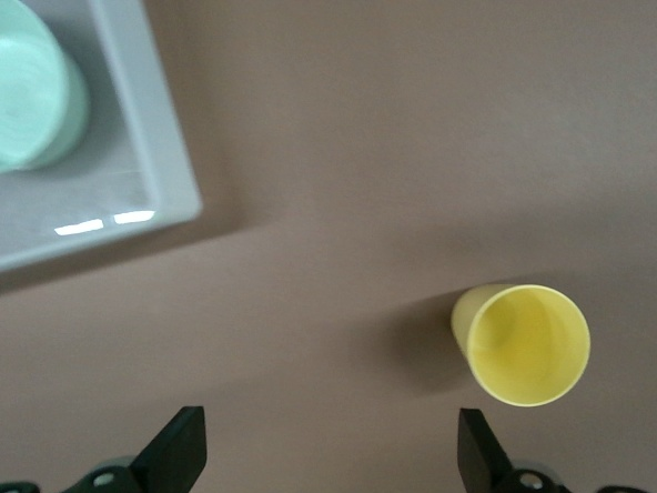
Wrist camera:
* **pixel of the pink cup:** No pink cup in view.
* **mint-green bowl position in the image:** (31, 100)
